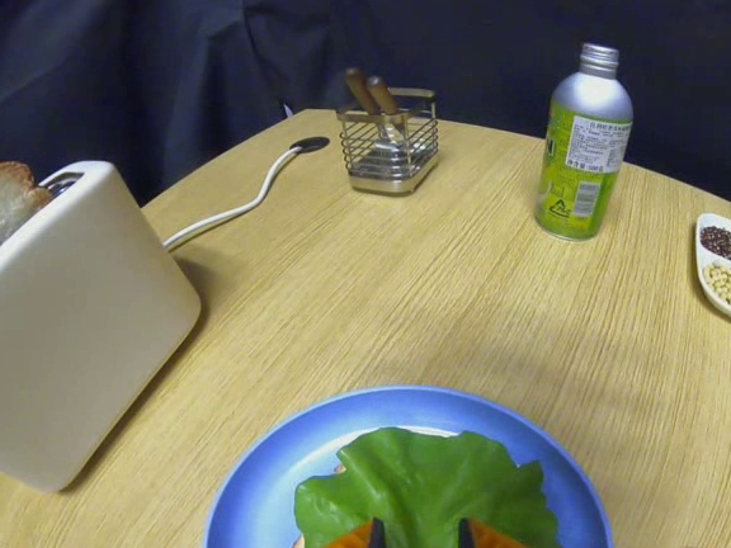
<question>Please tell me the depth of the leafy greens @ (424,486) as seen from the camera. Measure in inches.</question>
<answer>approximately 6.7 inches</answer>
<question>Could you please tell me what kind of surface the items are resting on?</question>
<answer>They are resting on a light wood-grain tabletop with a curved edge.</answer>
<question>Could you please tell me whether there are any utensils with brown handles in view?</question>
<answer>Yes, there are utensils with brown handles standing in a small metal wire basket.</answer>
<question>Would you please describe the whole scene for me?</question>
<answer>A light wood-grain table is set with food and kitchen items in front of a dark fabric backdrop. A blue plate holding a green lettuce leaf is in the foreground, with orange-tipped gripper fingers just over it, and a white toaster with bread in it stands on the left. Farther back are a spoon with a white handle and a dark end, a wire basket of utensils, a green and silver bottle, and a white divided dish at the right edge.</answer>
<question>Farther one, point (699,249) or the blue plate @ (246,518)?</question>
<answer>point (699,249)</answer>
